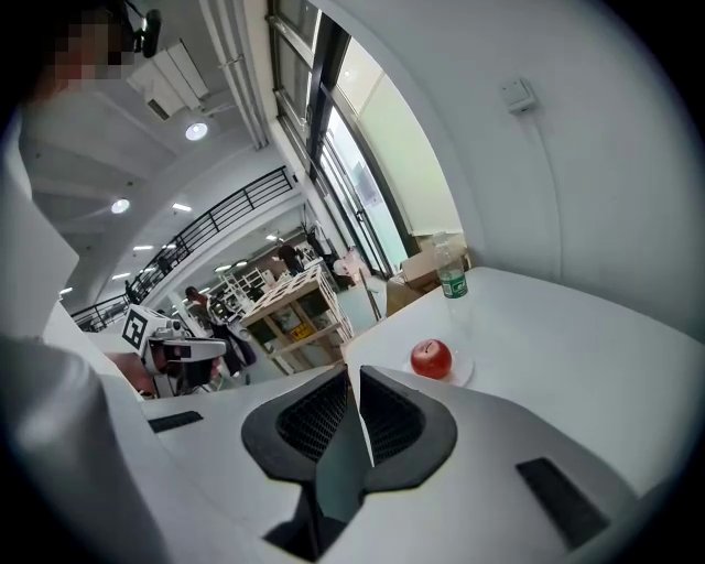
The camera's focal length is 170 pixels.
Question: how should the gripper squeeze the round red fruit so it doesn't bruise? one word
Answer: gently

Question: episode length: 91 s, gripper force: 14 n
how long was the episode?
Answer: 91 seconds

Question: I'd like to know which is nearer the camera: point column 411, row 170 or point column 348, row 167.
Answer: point column 411, row 170

Question: Work out how far the small white plate @ column 462, row 373 is from the camera's viewpoint. (in m)
Answer: 0.26 m

Question: Tell me how far into the scene point column 228, row 297 sits, measured from the camera. (in m)
Answer: 4.21 m

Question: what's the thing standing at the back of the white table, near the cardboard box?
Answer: it's a clear plastic bottle with a green label.

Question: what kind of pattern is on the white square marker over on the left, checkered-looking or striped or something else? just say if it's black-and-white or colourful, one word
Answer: black-and-white

